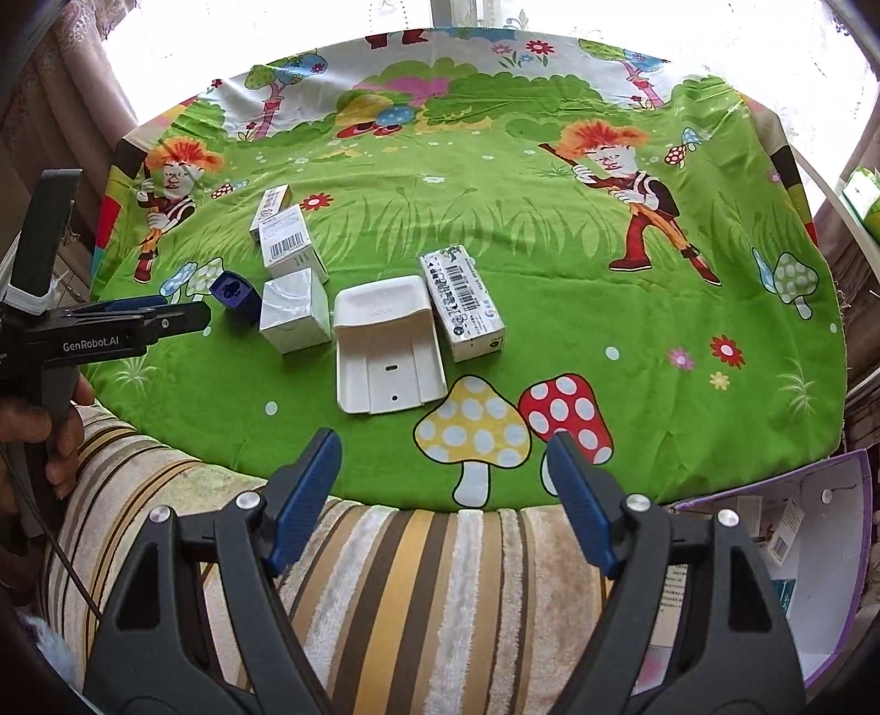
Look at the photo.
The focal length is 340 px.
The beige box @ <276, 199> and the barcode carton @ <468, 316>: which of them is farther from the lens?
=> the beige box
